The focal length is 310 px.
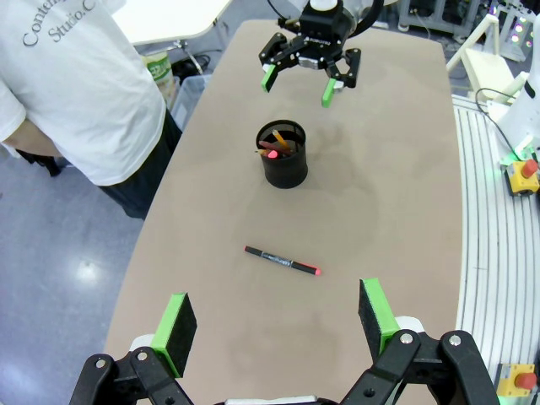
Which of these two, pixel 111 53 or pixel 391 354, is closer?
pixel 391 354

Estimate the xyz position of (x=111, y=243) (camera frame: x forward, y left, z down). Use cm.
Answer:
(165.8, 95.5, 20.8)

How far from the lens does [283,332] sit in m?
0.466

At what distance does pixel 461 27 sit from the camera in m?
1.828

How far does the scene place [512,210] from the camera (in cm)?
61.6

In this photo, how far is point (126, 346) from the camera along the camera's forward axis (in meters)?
0.482

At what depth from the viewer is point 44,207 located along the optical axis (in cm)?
186.6

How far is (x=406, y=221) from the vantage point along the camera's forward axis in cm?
51.3

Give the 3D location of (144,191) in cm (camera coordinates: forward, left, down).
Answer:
(85.2, 37.3, -4.9)

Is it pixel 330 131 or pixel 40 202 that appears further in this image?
pixel 40 202

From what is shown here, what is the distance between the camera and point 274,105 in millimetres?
661

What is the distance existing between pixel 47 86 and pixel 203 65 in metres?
1.874

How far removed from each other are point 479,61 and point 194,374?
55.02 inches

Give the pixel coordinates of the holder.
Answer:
(283, 156)

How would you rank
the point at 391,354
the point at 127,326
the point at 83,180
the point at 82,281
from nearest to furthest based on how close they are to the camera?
the point at 391,354, the point at 127,326, the point at 82,281, the point at 83,180

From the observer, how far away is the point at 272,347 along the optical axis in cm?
45.8

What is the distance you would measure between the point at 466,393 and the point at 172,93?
6.764 feet

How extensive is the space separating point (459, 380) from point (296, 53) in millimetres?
470
